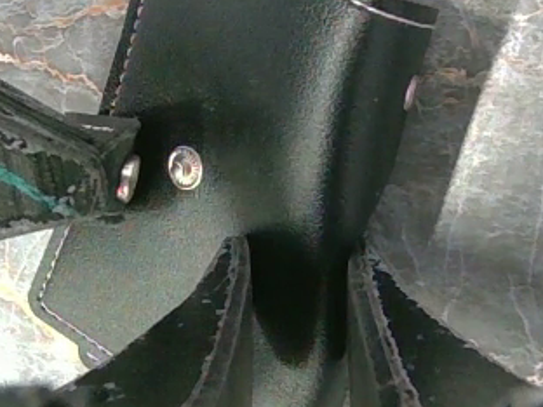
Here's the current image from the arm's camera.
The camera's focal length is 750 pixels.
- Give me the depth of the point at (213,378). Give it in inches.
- I'd estimate 3.2 in.
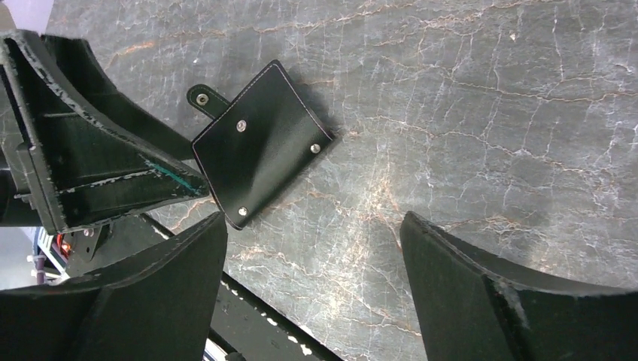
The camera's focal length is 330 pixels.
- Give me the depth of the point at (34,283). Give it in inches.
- I'd estimate 16.6 in.
